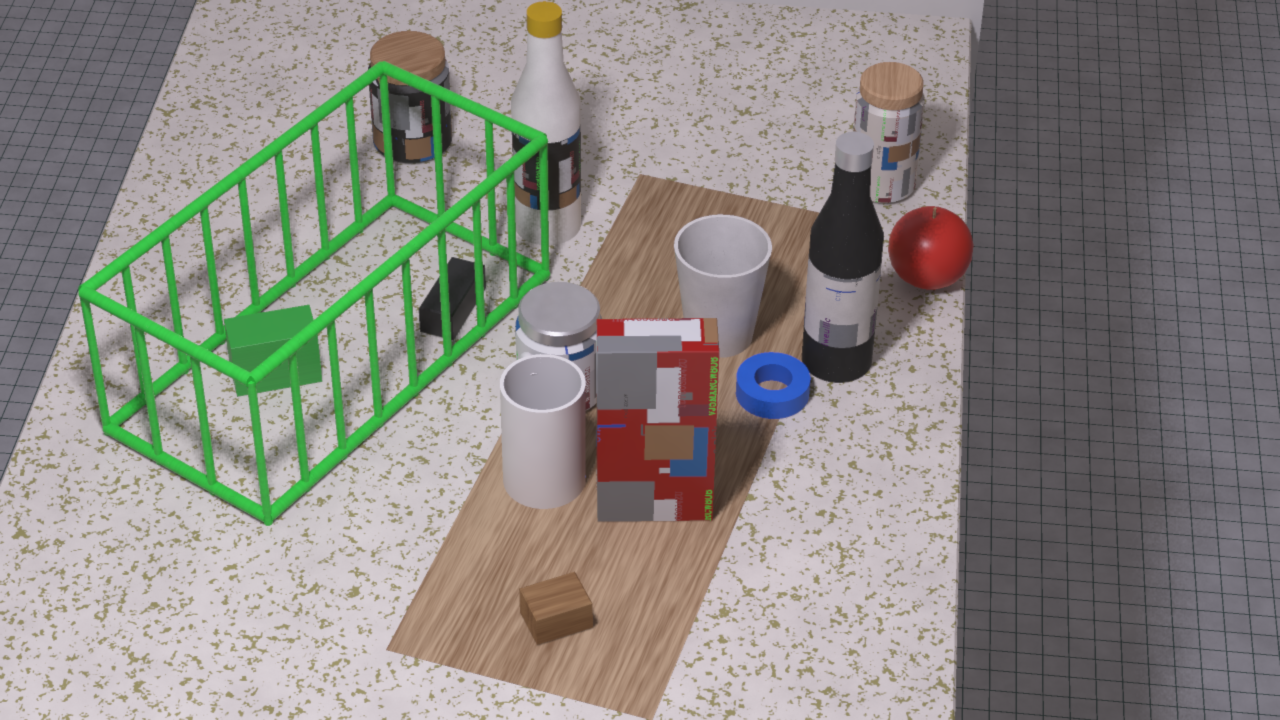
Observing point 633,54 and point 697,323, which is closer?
point 697,323

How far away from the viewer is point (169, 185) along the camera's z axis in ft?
7.791

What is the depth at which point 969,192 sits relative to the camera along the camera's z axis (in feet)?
12.288

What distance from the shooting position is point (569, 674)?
6.397ft

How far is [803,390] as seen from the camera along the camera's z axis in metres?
2.154

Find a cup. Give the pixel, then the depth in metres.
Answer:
[723,275], 2.136 metres

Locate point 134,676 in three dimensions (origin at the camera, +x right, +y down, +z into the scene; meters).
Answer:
(-0.378, 0.236, 1.944)

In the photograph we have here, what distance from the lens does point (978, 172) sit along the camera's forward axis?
12.401ft

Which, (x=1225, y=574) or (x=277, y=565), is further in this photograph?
(x=1225, y=574)

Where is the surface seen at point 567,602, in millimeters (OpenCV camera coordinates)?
(-55, 183, 1963)

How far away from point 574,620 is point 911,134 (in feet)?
1.975

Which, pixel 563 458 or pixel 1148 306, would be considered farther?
pixel 1148 306

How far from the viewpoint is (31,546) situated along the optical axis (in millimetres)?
2041

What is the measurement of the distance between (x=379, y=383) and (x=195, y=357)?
186mm

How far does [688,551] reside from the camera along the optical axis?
2.044 m

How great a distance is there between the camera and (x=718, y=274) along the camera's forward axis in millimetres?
2225

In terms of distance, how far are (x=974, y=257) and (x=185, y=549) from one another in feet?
5.977

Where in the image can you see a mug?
[543,430]

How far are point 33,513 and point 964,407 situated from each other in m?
1.625
